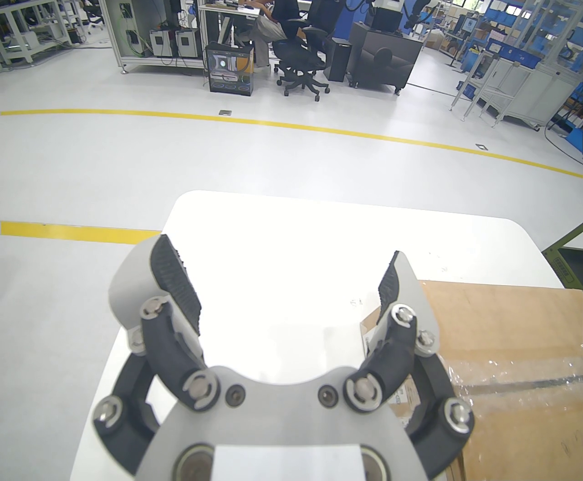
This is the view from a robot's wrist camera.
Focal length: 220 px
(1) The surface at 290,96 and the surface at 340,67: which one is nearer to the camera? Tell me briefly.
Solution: It's the surface at 290,96.
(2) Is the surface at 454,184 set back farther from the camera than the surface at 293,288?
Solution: yes
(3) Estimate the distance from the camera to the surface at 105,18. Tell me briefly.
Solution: Around 6.4 feet.
